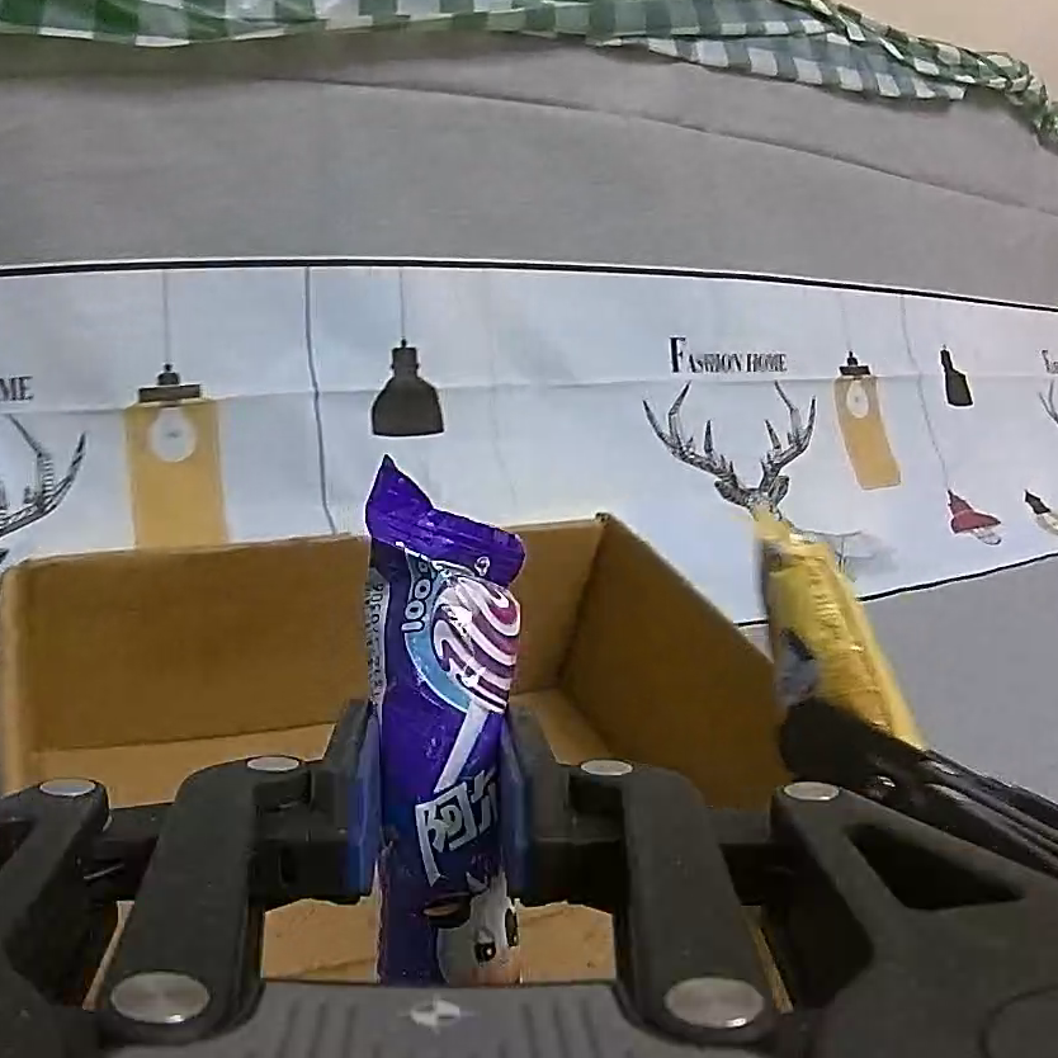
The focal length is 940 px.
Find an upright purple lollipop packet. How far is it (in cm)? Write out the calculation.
Pixel: (439, 702)
Edge pixels: (370, 722), (507, 720)
Span in the image = sqrt((507 - 370)**2 + (722 - 720)**2) = 137 px
True span ~ 2.0 cm
Depth = focal length * true span / span in the image = 940 * 2.0 / 137 = 13.7 cm
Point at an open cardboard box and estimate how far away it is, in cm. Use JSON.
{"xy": [164, 651], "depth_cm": 38.1}
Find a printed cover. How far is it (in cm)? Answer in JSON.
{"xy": [594, 183], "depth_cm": 70.2}
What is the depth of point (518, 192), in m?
0.677
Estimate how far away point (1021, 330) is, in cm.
98.2
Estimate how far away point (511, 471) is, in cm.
68.7
